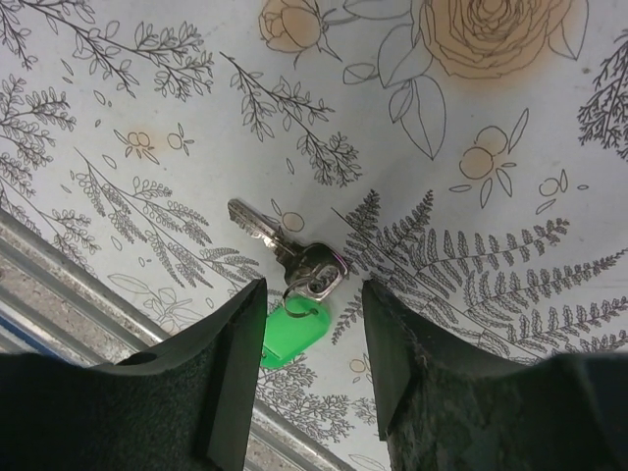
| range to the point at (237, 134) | 13.4 centimetres |
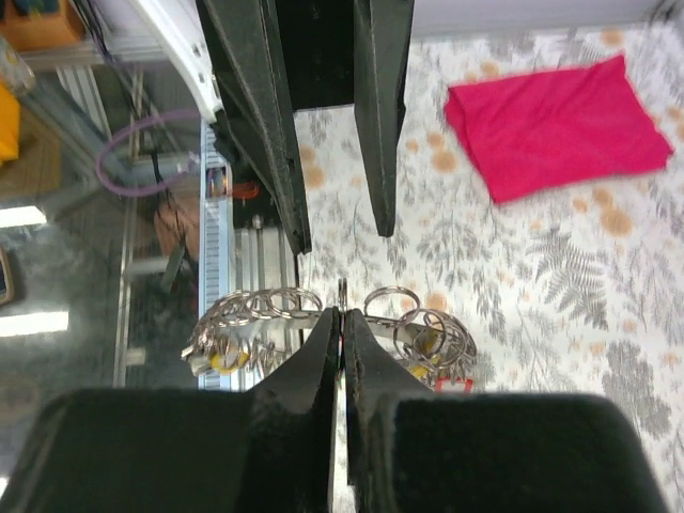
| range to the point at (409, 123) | 65.9 centimetres |
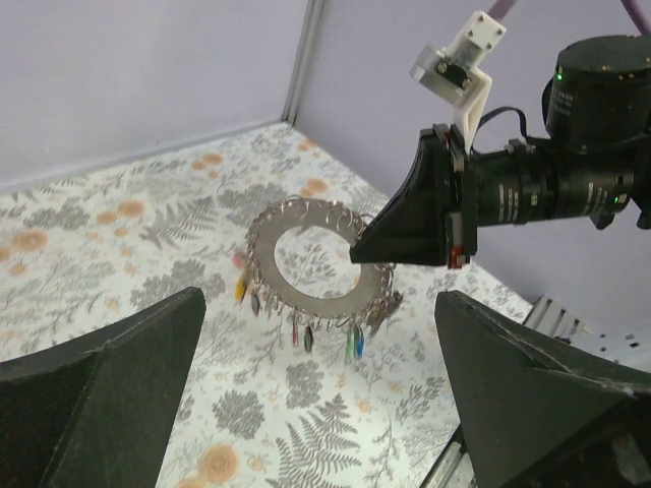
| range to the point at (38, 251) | 54.9 centimetres |
